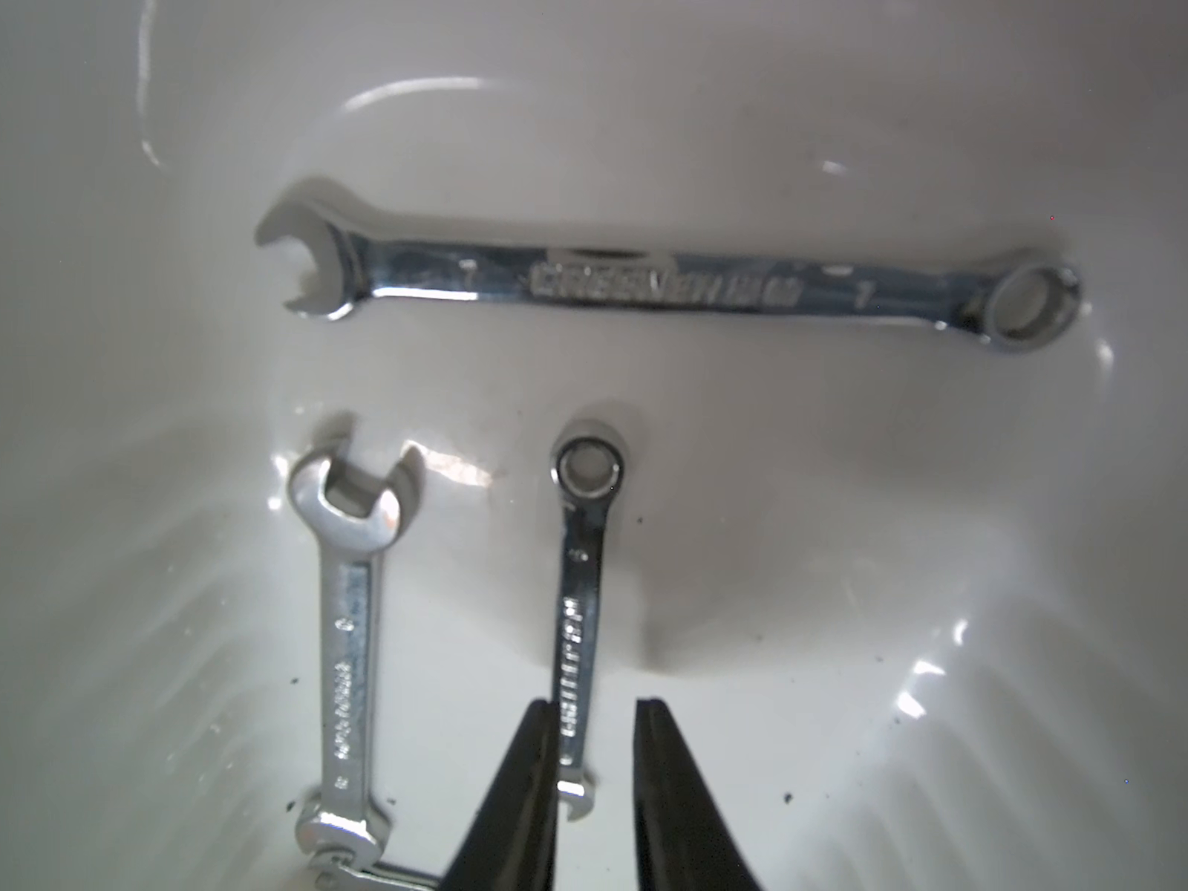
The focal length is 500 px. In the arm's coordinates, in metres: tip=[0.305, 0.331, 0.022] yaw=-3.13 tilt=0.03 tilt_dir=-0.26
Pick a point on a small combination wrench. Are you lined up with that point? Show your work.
Small combination wrench: pixel (580, 586)
Where the gripper would land: (586, 679)
Gap right in the picture: about -0.002 m
Gap up in the picture: about 0.023 m
Picture right, in the arm's axes = (cos(yaw), sin(yaw)) = (cos(-3.13), sin(-3.13)) = (-1.000, -0.012)
Picture up, in the arm's axes = (-sin(yaw), cos(yaw)) = (0.012, -1.000)
Move = gap right * picture right + gap up * picture up = -0.002 * (-1.000, -0.012) + 0.023 * (0.012, -1.000) = (0.002, -0.023) m
New position = tip + move = (0.305, 0.331) + (0.002, -0.023) = (0.307, 0.308) m
Length of the move = sqrt(0.002^2 + (-0.023)^2) = 0.023 m
Lined up (within 0.02 m)? 0.023 >= 0.02, so no
